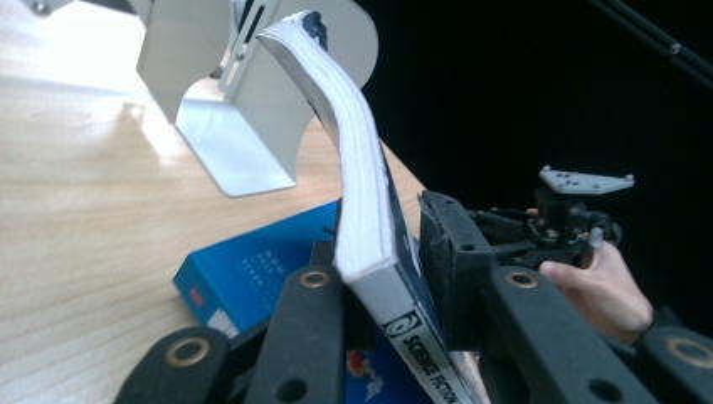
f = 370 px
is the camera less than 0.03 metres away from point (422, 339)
No.
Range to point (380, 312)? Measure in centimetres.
About 6.3 centimetres from the camera.
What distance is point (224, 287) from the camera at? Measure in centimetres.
20.0 centimetres.
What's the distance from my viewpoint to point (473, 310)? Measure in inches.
The camera is 2.9 inches from point (473, 310).
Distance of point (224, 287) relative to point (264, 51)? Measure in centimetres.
Roughly 26.7 centimetres.
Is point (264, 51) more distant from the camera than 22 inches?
No.
